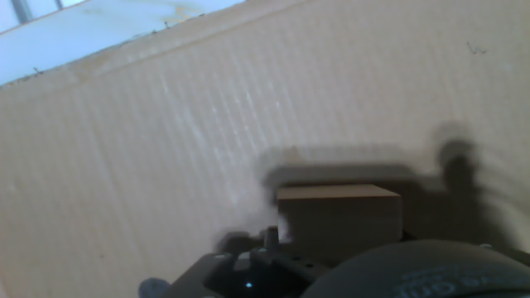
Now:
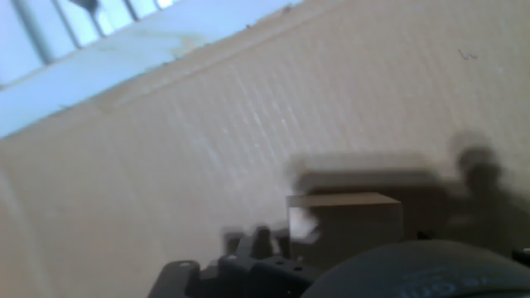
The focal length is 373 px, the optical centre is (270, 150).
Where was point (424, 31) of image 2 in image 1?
[432, 20]
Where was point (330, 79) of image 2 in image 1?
[330, 62]
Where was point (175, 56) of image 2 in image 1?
[167, 25]
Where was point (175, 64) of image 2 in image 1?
[165, 33]
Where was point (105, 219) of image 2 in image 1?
[77, 196]
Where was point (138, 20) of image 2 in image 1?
out of view
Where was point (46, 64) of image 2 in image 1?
[23, 22]
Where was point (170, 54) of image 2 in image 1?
[161, 22]
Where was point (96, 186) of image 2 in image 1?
[69, 159]
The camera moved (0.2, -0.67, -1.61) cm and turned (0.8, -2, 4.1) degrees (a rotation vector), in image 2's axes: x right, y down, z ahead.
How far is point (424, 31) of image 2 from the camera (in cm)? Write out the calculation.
Match in image 1: (432, 20)
Lens distortion: small
Without the rotation = (432, 20) rotated by (-0.8, 2, -4.1) degrees = (437, 12)
Shift in y = 12 - 31 = -19 px
Pixels from centre = 12 - 150 = -138 px
Depth = (focal length * move down - pixels from centre * move ahead) / shift = (373 * (-0.67) - (-138) * (-1.61)) / (-19) = (-249.91 - 222.18) / (-19) = -472.09 / (-19) = 24.8 cm
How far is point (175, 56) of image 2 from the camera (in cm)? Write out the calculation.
Match in image 1: (167, 25)
Lens distortion: small
Without the rotation = (167, 25) rotated by (-0.8, 2, -4.1) degrees = (173, 39)
Shift in y = 39 - 56 = -17 px
Pixels from centre = 39 - 150 = -111 px
Depth = (focal length * move down - pixels from centre * move ahead) / shift = (373 * (-0.67) - (-111) * (-1.61)) / (-17) = (-249.91 - 178.71) / (-17) = -428.62 / (-17) = 25.2 cm
